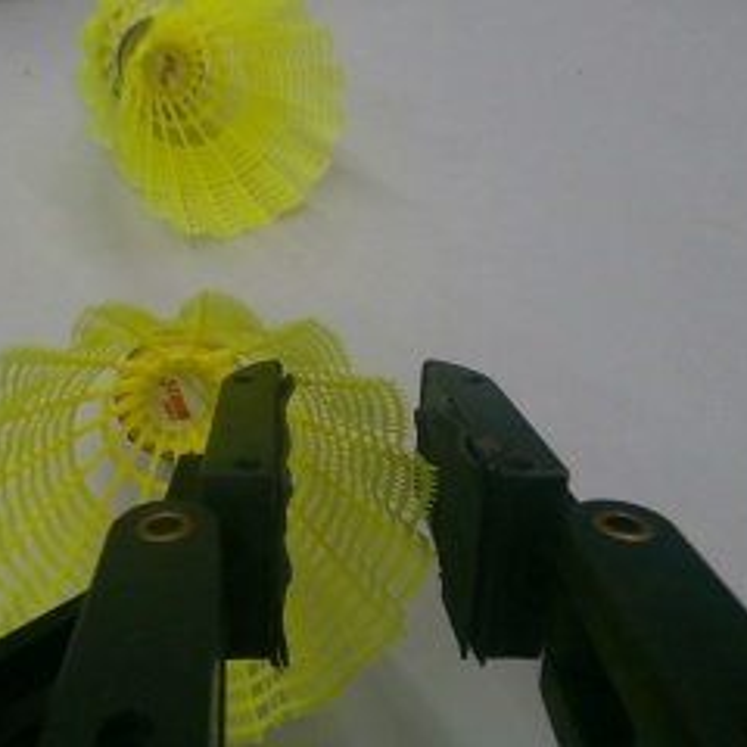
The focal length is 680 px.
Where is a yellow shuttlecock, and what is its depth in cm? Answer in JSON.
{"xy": [210, 76], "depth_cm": 20.7}
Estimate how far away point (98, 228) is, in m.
0.199
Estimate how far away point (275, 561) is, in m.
0.076
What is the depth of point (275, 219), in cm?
20.0
